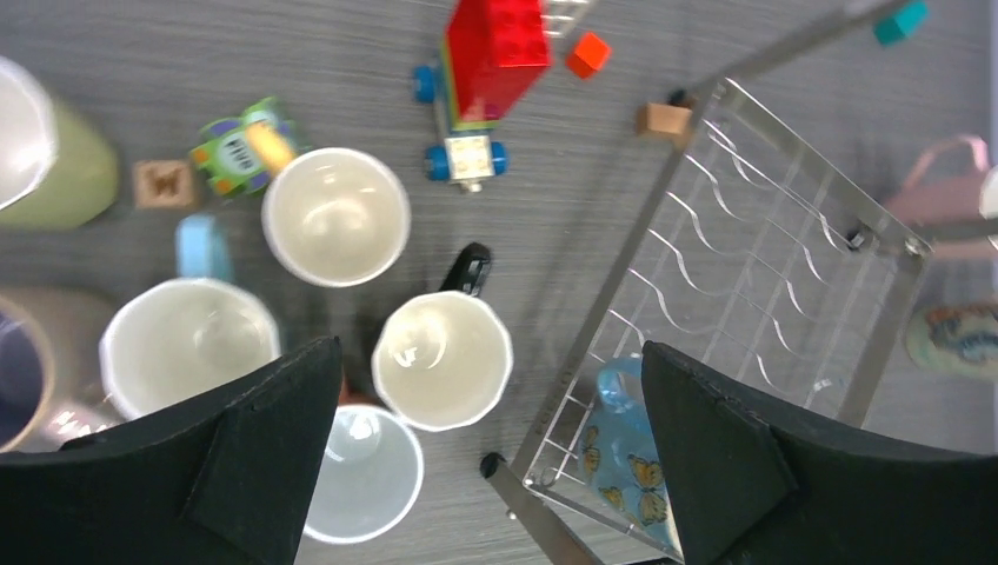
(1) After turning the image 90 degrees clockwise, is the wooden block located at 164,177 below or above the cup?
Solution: above
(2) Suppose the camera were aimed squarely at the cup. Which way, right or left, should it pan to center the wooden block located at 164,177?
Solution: left
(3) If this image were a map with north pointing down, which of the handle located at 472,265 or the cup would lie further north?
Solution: the cup
